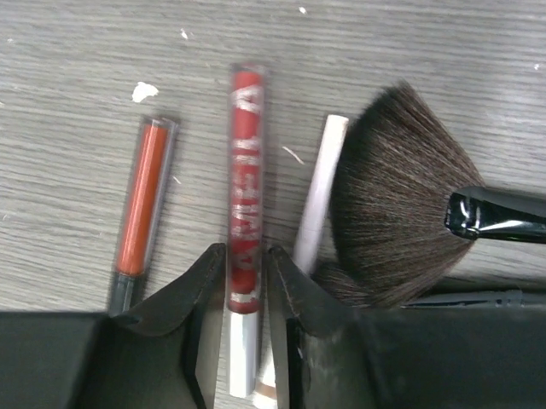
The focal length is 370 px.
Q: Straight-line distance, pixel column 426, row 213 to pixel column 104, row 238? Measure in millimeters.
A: Roughly 133 mm
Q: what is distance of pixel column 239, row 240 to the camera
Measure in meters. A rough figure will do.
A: Roughly 0.13 m
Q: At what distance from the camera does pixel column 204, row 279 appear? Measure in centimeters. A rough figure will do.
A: Roughly 10 cm
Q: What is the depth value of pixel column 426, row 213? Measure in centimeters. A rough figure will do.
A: Roughly 13 cm
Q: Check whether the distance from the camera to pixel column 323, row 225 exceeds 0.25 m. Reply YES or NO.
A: NO
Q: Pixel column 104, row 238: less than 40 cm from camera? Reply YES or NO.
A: YES
